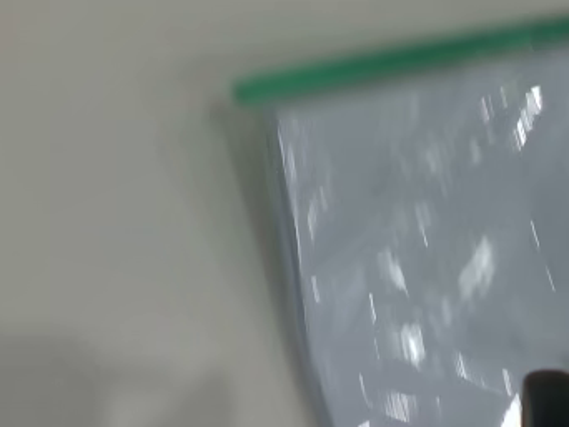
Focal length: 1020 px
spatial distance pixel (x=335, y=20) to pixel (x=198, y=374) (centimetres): 15.0
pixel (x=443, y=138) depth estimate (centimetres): 39.9
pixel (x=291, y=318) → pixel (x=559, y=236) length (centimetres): 11.4
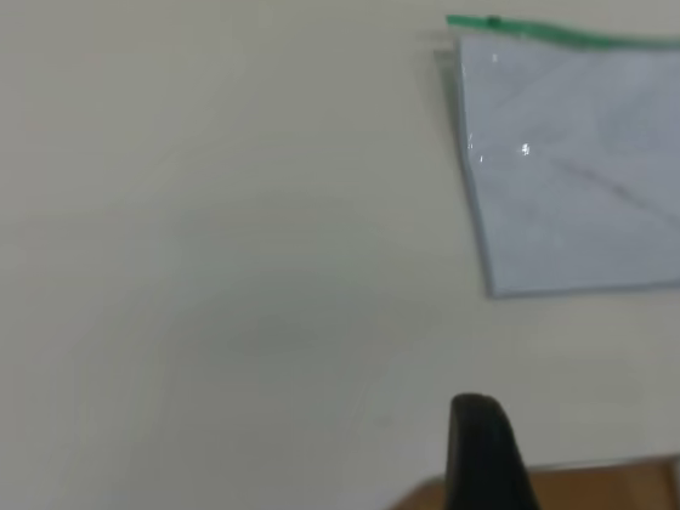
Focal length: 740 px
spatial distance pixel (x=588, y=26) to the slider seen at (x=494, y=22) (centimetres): 8.0
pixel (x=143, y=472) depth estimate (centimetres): 42.1
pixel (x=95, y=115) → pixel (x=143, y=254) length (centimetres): 11.7
